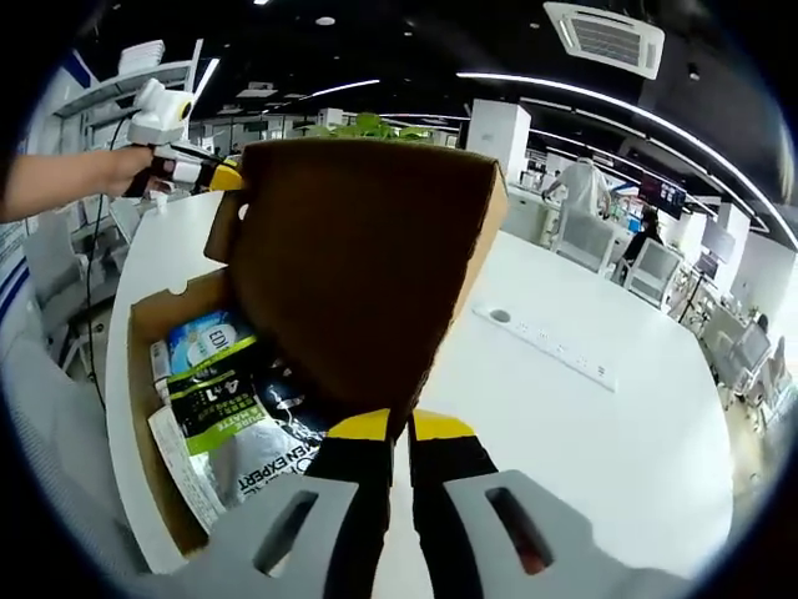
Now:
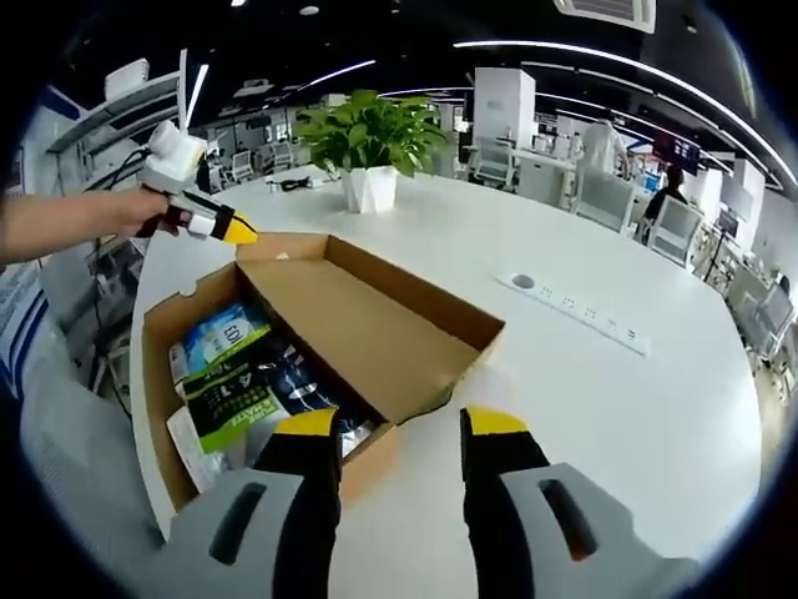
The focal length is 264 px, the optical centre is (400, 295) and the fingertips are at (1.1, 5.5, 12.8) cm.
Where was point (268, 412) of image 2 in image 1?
[256, 420]
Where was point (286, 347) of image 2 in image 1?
[273, 359]
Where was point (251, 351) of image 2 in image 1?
[237, 358]
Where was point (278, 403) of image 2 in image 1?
[265, 412]
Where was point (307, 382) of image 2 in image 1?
[294, 394]
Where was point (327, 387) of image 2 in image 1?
[313, 401]
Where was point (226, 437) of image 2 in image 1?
[211, 440]
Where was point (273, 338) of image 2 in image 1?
[260, 349]
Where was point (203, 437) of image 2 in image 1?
[189, 438]
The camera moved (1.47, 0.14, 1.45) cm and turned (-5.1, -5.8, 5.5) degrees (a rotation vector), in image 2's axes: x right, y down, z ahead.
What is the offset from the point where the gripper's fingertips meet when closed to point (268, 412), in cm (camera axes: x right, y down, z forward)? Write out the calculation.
Match in image 1: (256, 420)
Lens distortion: too large to triangulate
Estimated depth ≈ 16.5 cm
Right of the camera ≈ -9.8 cm
Down from the camera ≈ 8.7 cm
Offset = (right, down, depth) − fingertips = (-9.8, 8.7, 16.5) − (1.1, 5.5, 12.8) = (-10.9, 3.2, 3.7) cm
Between the fingers? no
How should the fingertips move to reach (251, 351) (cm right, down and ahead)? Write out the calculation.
Match in image 1: (237, 358)
Lens distortion: too large to triangulate
Estimated depth ≈ 21.8 cm
Right of the camera ≈ -14.2 cm
Down from the camera ≈ 5.3 cm
Offset = (right, down, depth) − fingertips = (-14.2, 5.3, 21.8) − (1.1, 5.5, 12.8) = (-15.3, -0.2, 9.0) cm
Between the fingers? no
